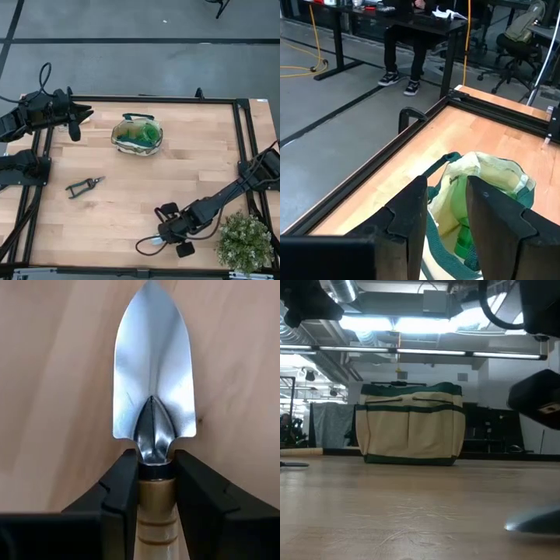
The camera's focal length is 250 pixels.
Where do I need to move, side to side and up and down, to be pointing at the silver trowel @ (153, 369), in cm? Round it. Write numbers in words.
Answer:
Left: zero centimetres, then up: four centimetres.
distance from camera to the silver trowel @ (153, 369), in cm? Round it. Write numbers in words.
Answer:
Ten centimetres.
